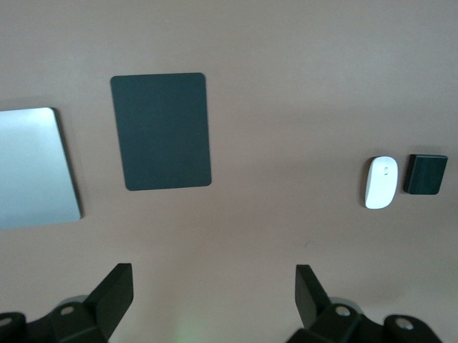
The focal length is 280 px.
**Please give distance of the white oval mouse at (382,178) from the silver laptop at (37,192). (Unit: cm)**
I'd say 65.9 centimetres.

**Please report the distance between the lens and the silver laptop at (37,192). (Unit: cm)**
Its depth is about 50.3 centimetres.

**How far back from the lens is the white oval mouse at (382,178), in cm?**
Somewhere near 55.0 centimetres.

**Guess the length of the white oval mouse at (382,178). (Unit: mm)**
About 109 millimetres, I think.

